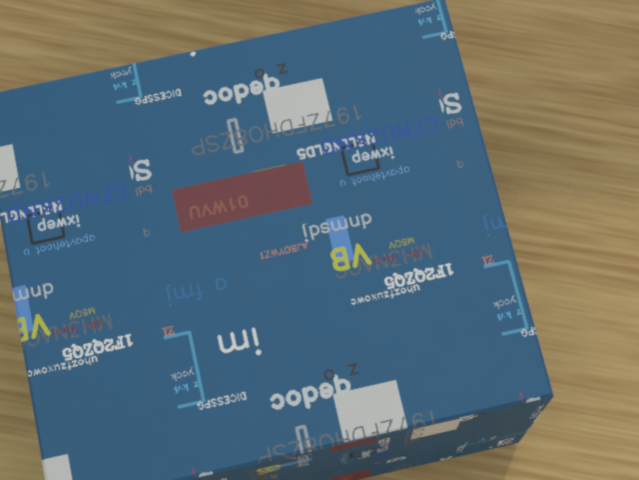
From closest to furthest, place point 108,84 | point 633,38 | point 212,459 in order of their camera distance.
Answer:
point 212,459, point 108,84, point 633,38

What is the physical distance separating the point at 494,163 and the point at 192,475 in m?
0.16

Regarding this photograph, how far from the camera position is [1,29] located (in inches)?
19.63

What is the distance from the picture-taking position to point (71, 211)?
15.71 inches

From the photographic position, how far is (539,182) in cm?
48.2

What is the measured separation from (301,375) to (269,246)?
3.5 centimetres

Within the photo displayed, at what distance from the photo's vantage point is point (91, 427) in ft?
1.25

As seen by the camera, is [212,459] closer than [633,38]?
Yes

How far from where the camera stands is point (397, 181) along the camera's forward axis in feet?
1.31

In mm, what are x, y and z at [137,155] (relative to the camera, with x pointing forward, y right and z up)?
(403, -49, 23)

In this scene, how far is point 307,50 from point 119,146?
57 mm

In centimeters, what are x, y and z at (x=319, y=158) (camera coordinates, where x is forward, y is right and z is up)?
(40.3, 0.0, 2.2)

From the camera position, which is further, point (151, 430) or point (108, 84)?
point (108, 84)

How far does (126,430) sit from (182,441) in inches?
0.57

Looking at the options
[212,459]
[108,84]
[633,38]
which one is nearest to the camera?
[212,459]

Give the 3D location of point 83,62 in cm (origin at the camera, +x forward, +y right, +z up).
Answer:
(49.5, -7.8, 5.8)

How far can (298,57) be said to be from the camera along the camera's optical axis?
0.41m

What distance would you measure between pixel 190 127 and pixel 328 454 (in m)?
0.10

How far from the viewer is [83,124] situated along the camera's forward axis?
0.41 metres

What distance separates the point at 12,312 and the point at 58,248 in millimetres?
82

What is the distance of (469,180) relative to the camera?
401mm

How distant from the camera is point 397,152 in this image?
40.3cm
